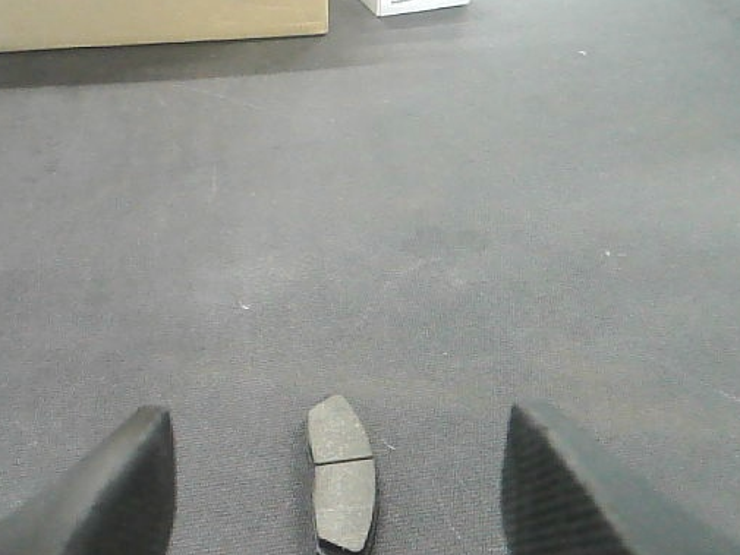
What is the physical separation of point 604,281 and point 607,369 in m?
0.090

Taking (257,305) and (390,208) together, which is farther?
(390,208)

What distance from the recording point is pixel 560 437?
10.6 centimetres

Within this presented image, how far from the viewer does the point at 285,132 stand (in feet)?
2.383

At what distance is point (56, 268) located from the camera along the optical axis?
54.9 centimetres

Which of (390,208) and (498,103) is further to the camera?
(498,103)

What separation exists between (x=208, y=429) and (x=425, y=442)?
12.6 centimetres

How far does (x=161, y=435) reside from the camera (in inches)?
4.20

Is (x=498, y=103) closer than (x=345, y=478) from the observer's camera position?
No

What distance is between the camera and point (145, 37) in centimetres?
91.5

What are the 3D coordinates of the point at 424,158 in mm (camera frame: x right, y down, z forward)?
(51, -111, 678)

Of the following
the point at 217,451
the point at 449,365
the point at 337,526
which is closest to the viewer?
the point at 337,526

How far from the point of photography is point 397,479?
39.5 cm

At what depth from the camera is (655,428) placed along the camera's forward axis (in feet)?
1.383

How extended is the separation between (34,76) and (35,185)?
0.891 feet

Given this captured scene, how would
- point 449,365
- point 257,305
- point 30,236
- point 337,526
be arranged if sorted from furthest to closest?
point 30,236 > point 257,305 > point 449,365 > point 337,526

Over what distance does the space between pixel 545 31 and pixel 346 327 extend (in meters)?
0.620

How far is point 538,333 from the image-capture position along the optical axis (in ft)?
1.594

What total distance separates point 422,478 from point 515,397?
83 mm

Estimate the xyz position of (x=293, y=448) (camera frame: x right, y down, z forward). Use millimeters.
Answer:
(-43, 97, 410)

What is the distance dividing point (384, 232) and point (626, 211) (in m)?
0.198

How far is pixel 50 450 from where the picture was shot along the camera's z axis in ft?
1.348

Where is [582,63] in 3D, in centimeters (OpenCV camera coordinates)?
(24.7, -24.9, 85.3)
